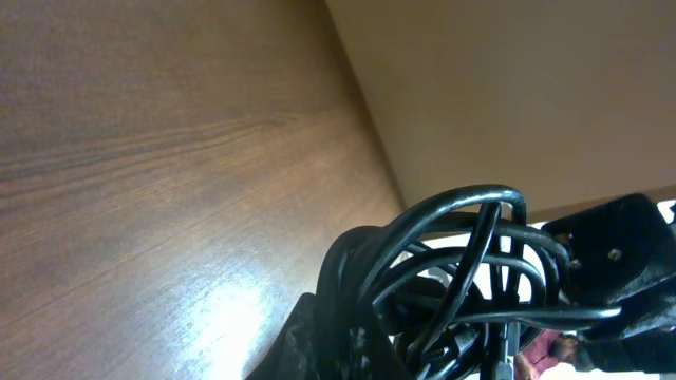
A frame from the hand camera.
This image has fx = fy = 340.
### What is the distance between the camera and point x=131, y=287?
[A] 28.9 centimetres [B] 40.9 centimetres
A

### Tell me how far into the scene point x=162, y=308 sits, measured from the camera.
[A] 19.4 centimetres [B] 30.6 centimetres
B

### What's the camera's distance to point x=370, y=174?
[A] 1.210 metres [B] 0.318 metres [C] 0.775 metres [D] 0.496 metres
C

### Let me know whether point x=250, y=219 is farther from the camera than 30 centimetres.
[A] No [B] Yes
B

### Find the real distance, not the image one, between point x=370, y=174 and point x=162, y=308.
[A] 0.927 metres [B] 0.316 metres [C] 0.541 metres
C

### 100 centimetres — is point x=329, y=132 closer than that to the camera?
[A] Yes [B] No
A

